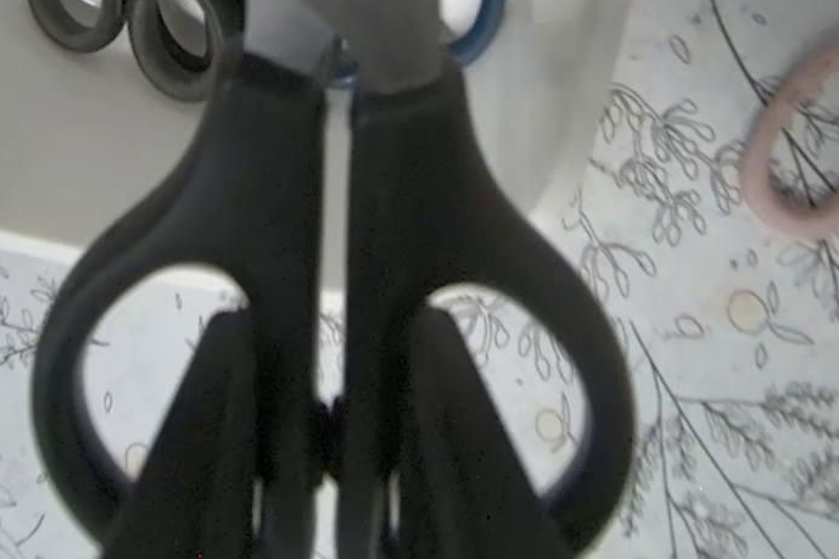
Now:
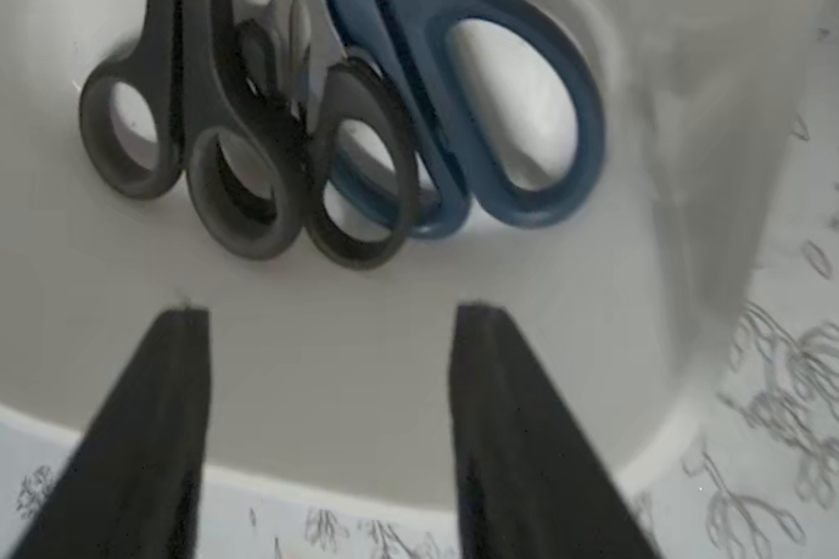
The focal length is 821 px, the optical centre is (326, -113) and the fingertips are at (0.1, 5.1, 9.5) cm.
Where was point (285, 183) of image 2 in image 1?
[222, 29]
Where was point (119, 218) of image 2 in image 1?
[59, 70]
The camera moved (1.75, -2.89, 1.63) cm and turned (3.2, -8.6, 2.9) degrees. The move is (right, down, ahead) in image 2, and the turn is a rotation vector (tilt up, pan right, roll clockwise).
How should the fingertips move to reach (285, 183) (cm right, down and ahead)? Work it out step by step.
Match in image 1: (222, 29)
Lens distortion: small, but non-square pixels can throw off triangulation
Depth ≈ 18.4 cm
Right of the camera ≈ -0.9 cm
Down from the camera ≈ 6.2 cm
Offset = (right, down, depth) - fingertips = (-0.9, 6.2, 18.4) - (0.1, 5.1, 9.5) = (-1.0, 1.1, 8.9) cm
Between the fingers? no
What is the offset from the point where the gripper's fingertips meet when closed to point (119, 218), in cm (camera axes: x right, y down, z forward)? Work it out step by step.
Match in image 1: (59, 70)
Lens distortion: small, but non-square pixels can throw off triangulation
Depth ≈ 20.3 cm
Right of the camera ≈ -5.1 cm
Down from the camera ≈ 7.6 cm
Offset = (right, down, depth) - fingertips = (-5.1, 7.6, 20.3) - (0.1, 5.1, 9.5) = (-5.2, 2.5, 10.8) cm
Between the fingers? no
